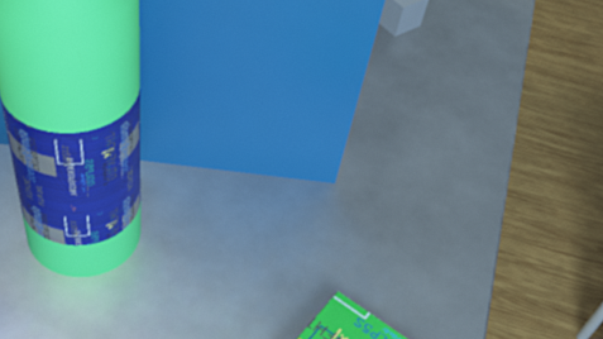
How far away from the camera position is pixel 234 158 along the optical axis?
2.180 feet

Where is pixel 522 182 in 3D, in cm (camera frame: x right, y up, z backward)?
(53.4, -3.2, -197.3)

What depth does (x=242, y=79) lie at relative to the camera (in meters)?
0.599

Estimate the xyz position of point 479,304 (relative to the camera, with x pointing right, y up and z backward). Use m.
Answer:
(0.137, -0.104, -0.623)

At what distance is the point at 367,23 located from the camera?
559mm

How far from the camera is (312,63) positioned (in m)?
0.587

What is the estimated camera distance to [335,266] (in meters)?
0.626

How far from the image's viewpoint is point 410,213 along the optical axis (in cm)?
67.4

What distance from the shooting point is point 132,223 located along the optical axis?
1.895ft

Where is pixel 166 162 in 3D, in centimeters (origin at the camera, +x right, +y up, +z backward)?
(-11.5, 0.6, -67.0)

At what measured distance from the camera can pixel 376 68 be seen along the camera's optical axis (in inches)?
31.25

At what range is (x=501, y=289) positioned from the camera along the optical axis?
5.738ft
